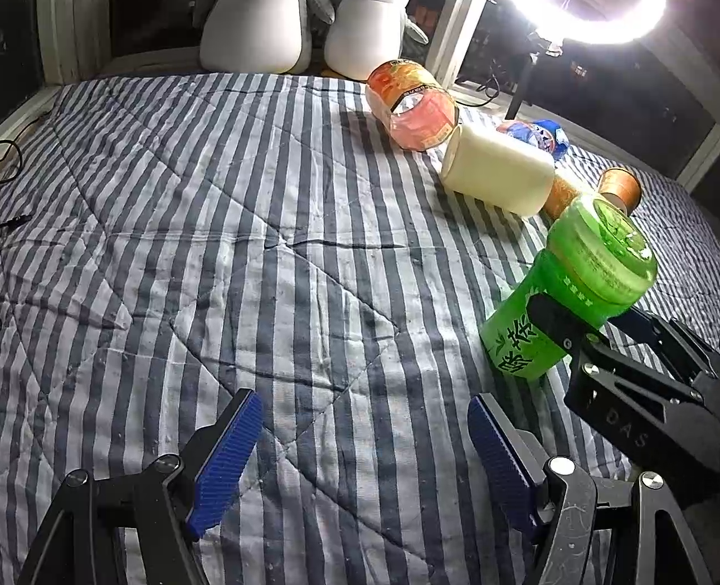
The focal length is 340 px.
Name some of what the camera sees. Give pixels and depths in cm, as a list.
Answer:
- quilt (253, 257): 22.9 cm

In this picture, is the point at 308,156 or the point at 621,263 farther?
the point at 308,156

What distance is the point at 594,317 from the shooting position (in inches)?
5.99

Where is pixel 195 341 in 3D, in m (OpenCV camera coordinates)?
(-0.097, 0.028, 0.185)

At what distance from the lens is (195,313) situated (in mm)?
195

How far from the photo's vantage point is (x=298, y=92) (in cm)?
39.8

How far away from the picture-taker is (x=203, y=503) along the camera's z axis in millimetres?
65

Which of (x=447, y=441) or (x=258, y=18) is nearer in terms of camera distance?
(x=447, y=441)

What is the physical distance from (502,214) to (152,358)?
33.0 cm

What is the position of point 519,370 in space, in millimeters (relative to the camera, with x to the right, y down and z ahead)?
(107, 52, 209)

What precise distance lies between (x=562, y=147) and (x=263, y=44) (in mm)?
448

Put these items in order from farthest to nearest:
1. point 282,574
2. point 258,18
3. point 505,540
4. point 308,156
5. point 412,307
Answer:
point 258,18 → point 308,156 → point 412,307 → point 505,540 → point 282,574

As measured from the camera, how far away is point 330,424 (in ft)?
0.572

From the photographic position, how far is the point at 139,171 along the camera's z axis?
260 mm

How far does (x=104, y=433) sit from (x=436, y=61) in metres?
0.695

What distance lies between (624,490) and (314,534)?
139mm

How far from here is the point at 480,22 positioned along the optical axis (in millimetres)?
450

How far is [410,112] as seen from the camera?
0.316 metres
